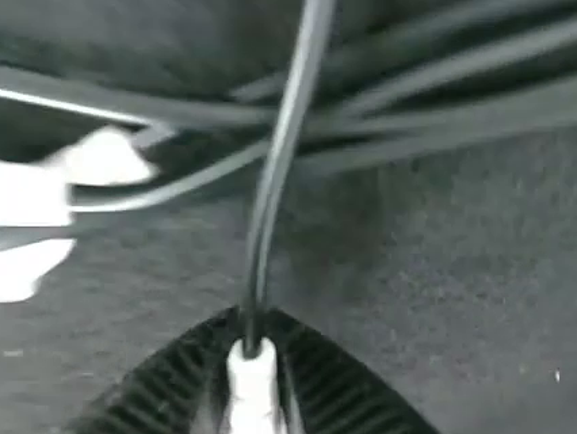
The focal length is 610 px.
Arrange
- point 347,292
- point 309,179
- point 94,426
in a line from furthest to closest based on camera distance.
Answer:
point 347,292
point 309,179
point 94,426

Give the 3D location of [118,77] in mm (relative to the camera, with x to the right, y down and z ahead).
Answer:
(-28, -22, 101)

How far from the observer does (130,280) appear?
133 mm

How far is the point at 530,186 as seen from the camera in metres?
0.122

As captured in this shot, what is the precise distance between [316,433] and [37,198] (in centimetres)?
6.2

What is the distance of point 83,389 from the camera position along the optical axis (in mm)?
159

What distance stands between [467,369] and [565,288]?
3.6 centimetres

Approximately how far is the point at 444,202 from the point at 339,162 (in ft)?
0.081

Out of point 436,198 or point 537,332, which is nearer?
point 436,198

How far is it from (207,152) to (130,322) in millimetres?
52

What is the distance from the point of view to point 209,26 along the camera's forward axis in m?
0.096

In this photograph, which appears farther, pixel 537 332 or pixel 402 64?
pixel 537 332

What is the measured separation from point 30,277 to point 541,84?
0.340 feet

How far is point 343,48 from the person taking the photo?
100 mm

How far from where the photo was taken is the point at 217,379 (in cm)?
11.0

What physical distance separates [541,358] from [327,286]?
0.066m

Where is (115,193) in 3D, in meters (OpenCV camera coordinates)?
(-0.031, -0.004, 0.112)

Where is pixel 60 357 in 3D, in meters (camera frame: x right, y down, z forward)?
(-0.056, 0.034, 0.150)

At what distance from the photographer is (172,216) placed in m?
0.121

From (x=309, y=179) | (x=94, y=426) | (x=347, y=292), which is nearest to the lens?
(x=94, y=426)

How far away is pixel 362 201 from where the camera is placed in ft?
0.399

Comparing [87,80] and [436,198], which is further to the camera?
[436,198]

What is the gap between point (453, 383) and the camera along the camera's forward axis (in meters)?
0.166
